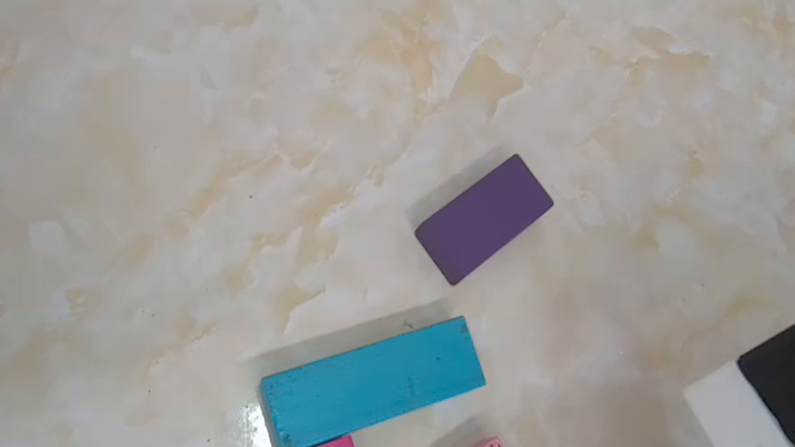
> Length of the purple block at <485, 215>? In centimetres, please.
6.4
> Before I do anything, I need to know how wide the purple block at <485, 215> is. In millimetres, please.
29
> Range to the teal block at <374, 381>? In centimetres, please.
24.9
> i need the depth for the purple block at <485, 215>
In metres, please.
0.279
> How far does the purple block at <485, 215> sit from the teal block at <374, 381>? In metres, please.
0.089
